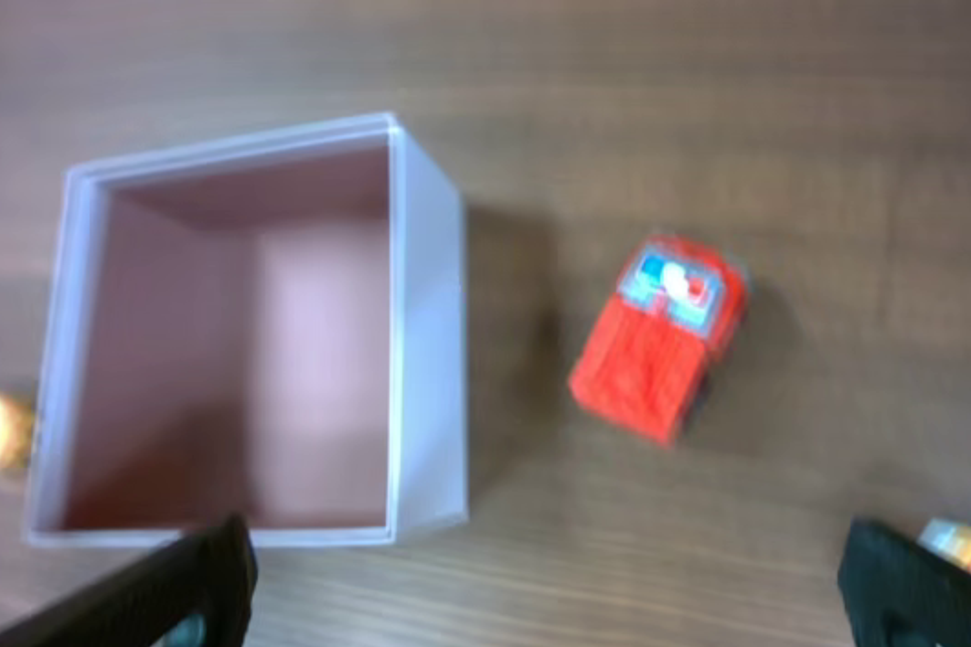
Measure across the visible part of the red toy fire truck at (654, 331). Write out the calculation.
Physical span ~ 5.2 cm
Edge pixels: (605, 306), (710, 361)
Span in the image = sqrt((710 - 605)**2 + (361 - 306)**2) = 119 px
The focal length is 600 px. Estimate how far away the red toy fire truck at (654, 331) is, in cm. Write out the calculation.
Depth = focal length * physical span / span in the image = 600 * 5.2 / 119 = 26.2 cm
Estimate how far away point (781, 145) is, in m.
0.336
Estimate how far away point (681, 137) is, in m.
0.349
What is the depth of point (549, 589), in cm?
31.1
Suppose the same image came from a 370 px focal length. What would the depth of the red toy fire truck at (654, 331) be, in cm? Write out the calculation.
Depth = focal length * physical span / span in the image = 370 * 5.2 / 119 = 16.2 cm
